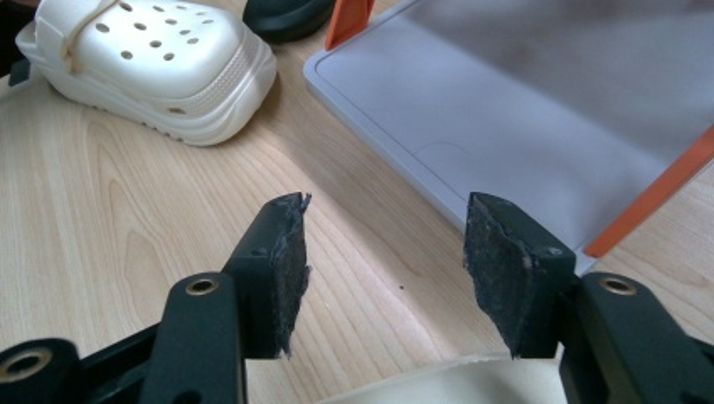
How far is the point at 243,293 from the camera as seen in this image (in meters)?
0.071

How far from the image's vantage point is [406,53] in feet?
0.914

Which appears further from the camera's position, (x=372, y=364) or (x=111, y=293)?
(x=111, y=293)

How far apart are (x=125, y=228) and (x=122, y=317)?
6.6 centimetres

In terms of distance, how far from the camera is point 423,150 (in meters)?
0.226

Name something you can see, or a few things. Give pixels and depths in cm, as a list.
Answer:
- box [524, 110]: 22.6 cm

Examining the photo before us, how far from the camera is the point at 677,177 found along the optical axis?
0.466ft

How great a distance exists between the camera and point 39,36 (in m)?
0.265

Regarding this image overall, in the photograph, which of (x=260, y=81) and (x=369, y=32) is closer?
(x=260, y=81)

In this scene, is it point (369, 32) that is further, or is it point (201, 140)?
point (369, 32)

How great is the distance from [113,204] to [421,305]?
0.759 feet

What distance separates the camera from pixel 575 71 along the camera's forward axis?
0.236m

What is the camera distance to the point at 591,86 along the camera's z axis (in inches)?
8.91

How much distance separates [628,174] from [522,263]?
6.34 inches

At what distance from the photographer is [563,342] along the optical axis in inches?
2.83

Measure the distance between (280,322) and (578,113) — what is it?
8.65 inches

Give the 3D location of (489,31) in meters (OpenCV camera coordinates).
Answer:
(0.100, -0.128, 0.273)

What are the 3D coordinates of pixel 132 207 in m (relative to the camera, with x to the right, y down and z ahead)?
(-0.160, 0.005, 0.261)
